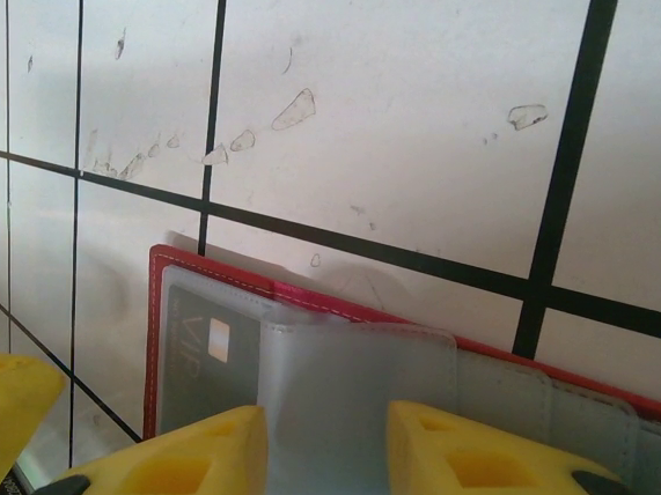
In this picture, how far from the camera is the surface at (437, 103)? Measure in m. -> ~0.092 m
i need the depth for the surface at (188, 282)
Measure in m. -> ~0.137 m
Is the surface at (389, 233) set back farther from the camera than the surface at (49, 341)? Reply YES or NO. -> NO
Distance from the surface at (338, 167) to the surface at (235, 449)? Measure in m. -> ~0.065 m
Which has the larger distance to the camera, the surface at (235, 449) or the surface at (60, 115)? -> The surface at (60, 115)
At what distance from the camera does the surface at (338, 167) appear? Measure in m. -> ~0.108 m
